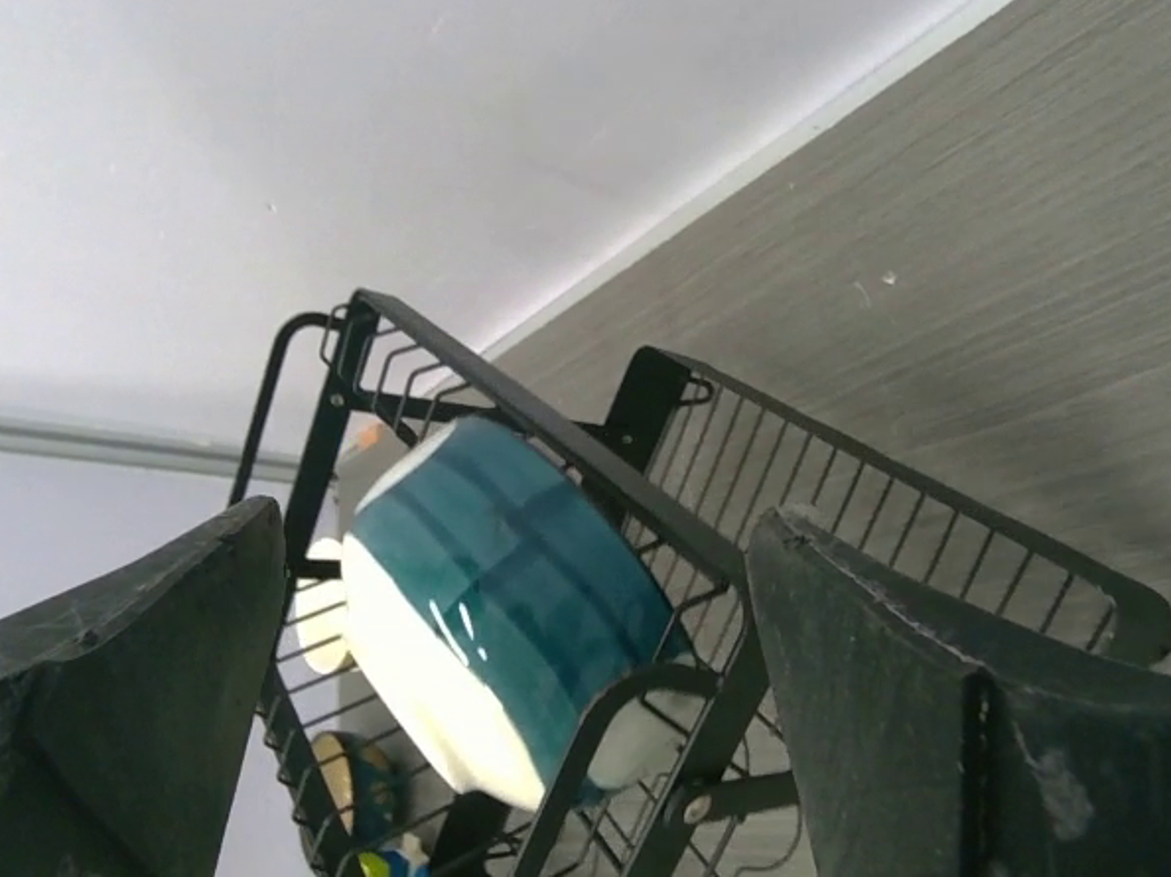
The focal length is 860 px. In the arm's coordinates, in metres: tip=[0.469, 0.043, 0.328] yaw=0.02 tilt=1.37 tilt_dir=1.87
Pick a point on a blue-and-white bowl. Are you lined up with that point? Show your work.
Blue-and-white bowl: pixel (509, 611)
Going straight down, the gripper lands at: (1140, 620)
Error right in the picture ~ -0.045 m
Error up in the picture ~ -0.009 m
Picture right, in the arm's axes = (cos(yaw), sin(yaw)) = (cos(0.02), sin(0.02)) = (1.000, 0.020)
Picture up, in the arm's axes = (-sin(yaw), cos(yaw)) = (-0.020, 1.000)
Move = error right * picture right + error up * picture up = -0.045 * (1.000, 0.020) + (-0.009) * (-0.020, 1.000) = (-0.045, -0.010) m
New position = tip + move = (0.469, 0.043) + (-0.045, -0.010) = (0.424, 0.033) m
Distance to move = sqrt((-0.045)**2 + (-0.010)**2) = 0.046 m
Lined up (within 0.02 m)? 0.046 >= 0.02, so no
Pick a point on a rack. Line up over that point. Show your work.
Rack: pixel (700, 454)
Going straight down, the gripper lands at: (1140, 620)
Error right in the picture ~ -0.226 m
Error up in the picture ~ 0.127 m
Picture right, in the arm's axes = (cos(yaw), sin(yaw)) = (cos(0.02), sin(0.02)) = (1.000, 0.020)
Picture up, in the arm's axes = (-sin(yaw), cos(yaw)) = (-0.020, 1.000)
Move = error right * picture right + error up * picture up = -0.226 * (1.000, 0.020) + 0.127 * (-0.020, 1.000) = (-0.229, 0.122) m
New position = tip + move = (0.469, 0.043) + (-0.229, 0.122) = (0.240, 0.165) m
Distance to move = sqrt((-0.229)**2 + 0.122**2) = 0.259 m
Lined up already (within 0.02 m)? 0.259 >= 0.02, so no
